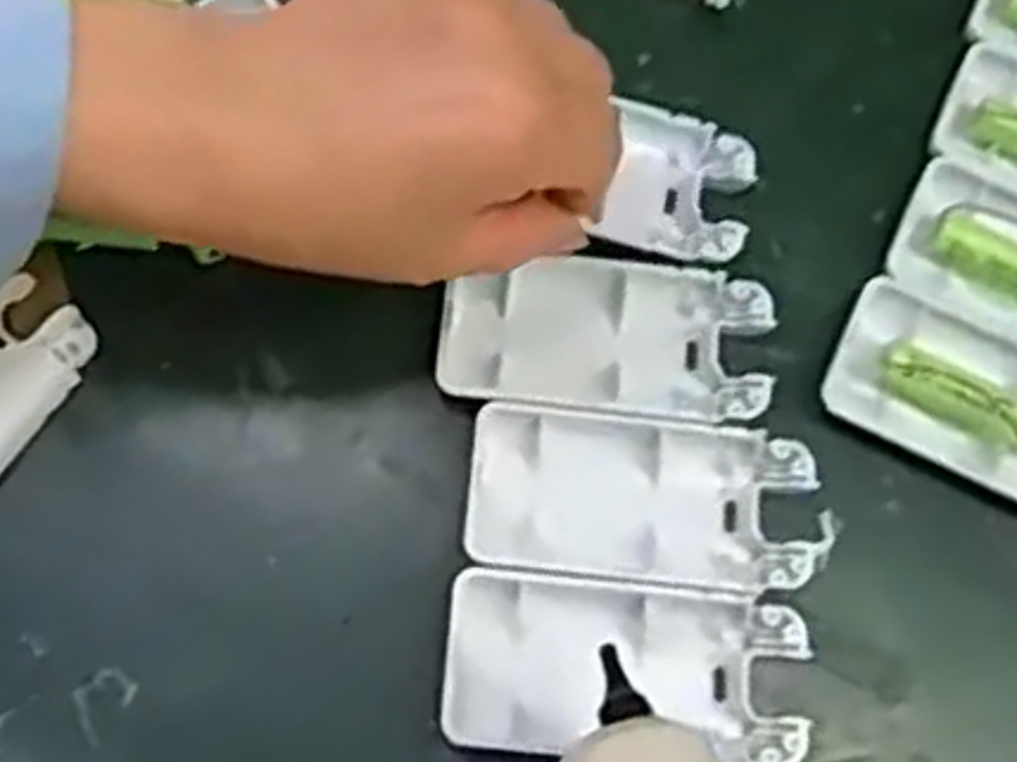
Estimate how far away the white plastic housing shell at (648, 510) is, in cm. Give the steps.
Opposite edges: (466, 492), (835, 531)
Physical span: about 10.4 cm
Span in pixels = sqrt((835 - 466)^2 + (531 - 492)^2) = 371 px
Focal length: about 1360 px
Depth = focal length * physical span / span in pixels = 1360 * 10.4 / 371 = 38.1 cm
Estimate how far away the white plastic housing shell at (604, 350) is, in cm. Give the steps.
Opposite edges: (437, 346), (772, 379)
Physical span: about 9.9 cm
Span in pixels = sqrt((772 - 437)^2 + (379 - 346)^2) = 337 px
Depth = focal length * physical span / span in pixels = 1360 * 9.9 / 337 = 40.0 cm
